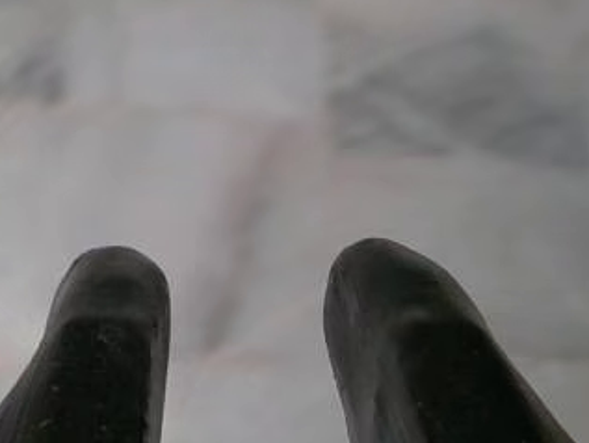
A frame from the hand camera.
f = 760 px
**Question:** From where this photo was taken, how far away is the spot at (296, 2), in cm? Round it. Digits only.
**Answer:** 88

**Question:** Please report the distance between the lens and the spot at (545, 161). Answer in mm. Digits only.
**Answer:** 829

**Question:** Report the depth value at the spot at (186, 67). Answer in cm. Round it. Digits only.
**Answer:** 87

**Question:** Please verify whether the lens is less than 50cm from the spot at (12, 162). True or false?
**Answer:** false

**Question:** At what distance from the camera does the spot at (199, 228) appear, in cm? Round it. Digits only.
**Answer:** 81

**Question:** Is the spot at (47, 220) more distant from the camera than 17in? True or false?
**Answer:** true

